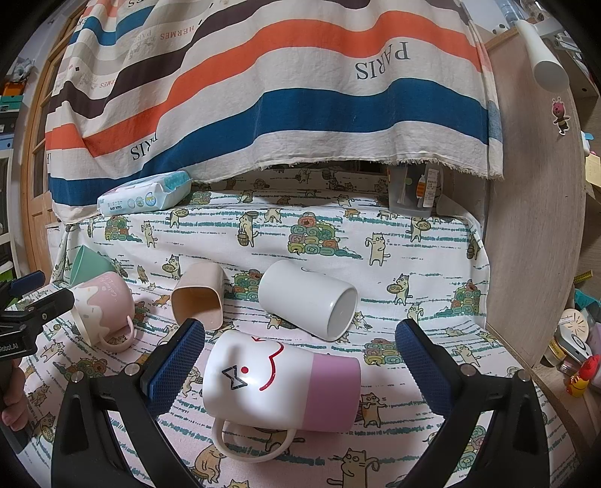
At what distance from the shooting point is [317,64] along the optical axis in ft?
0.817

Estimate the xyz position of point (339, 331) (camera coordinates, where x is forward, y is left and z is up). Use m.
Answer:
(0.274, -0.047, -0.097)

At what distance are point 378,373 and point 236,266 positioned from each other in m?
0.261

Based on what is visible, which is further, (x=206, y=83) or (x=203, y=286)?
(x=206, y=83)

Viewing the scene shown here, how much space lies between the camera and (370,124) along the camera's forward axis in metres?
0.305

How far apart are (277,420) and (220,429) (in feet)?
0.201

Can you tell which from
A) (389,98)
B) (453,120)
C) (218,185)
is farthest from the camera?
(218,185)

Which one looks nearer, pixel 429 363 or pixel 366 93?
pixel 429 363

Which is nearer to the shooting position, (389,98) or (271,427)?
(271,427)

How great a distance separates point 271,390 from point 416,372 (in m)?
0.092

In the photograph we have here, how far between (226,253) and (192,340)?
0.272 meters

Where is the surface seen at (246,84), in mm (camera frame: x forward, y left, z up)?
(295, 88, 276)

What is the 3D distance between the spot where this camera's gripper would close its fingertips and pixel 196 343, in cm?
6.1

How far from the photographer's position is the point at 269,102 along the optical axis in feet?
0.868

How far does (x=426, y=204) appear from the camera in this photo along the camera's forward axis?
0.307 meters

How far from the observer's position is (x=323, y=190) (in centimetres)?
44.7

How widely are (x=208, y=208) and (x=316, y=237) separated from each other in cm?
17.8

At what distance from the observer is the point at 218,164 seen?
37.5cm

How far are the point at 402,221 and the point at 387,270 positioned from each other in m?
0.079

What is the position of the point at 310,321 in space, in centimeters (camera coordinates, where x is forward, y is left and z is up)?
(26.3, -1.1, -8.0)

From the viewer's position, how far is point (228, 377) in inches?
5.17

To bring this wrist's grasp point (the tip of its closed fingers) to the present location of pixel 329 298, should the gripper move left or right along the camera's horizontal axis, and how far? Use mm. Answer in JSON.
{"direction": "right", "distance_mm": 31}

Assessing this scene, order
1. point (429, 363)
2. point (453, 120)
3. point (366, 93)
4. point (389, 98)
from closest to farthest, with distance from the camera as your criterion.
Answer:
1. point (429, 363)
2. point (453, 120)
3. point (389, 98)
4. point (366, 93)

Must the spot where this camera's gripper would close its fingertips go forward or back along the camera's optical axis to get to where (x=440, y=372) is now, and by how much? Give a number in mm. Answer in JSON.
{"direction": "back", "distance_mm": 67}

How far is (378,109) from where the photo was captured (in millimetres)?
288

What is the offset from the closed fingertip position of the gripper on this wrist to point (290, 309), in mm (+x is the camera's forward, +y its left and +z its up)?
(152, 14, -34)

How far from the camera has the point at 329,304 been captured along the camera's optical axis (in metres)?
0.249
